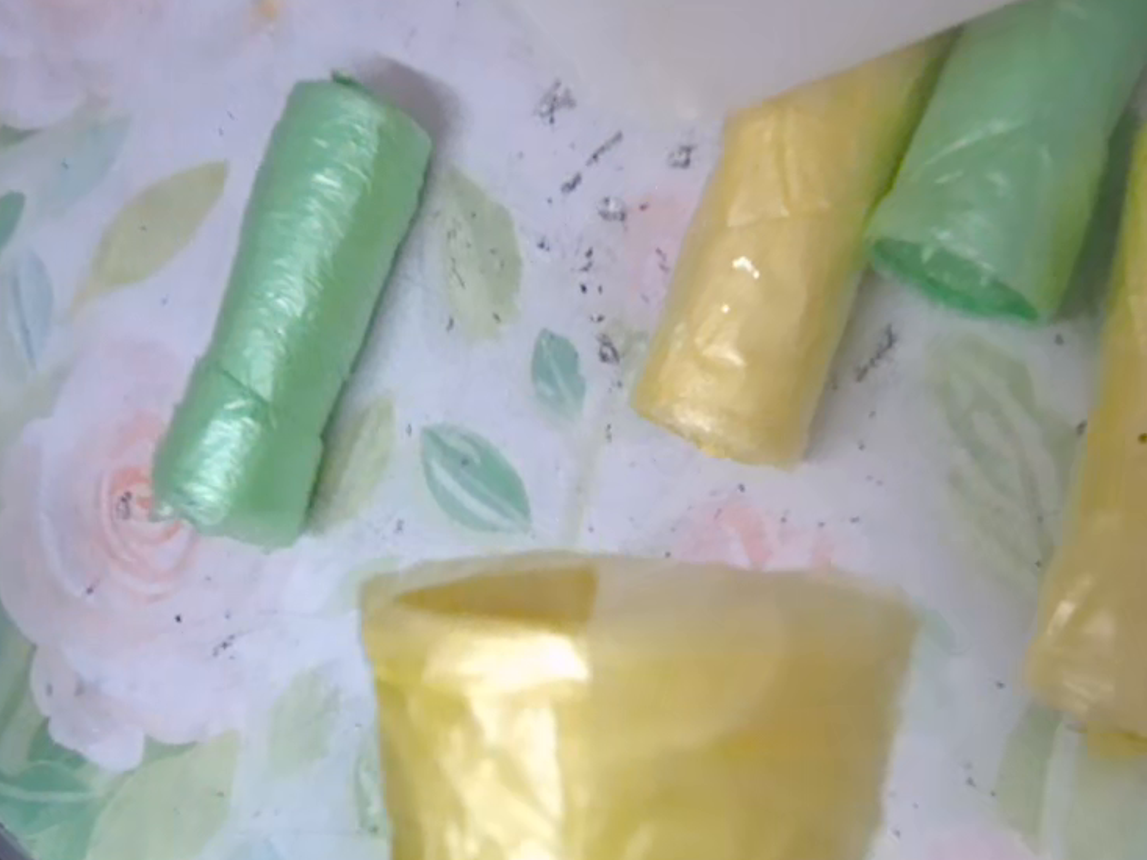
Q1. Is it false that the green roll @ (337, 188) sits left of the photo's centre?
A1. no

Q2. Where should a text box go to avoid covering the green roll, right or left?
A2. right

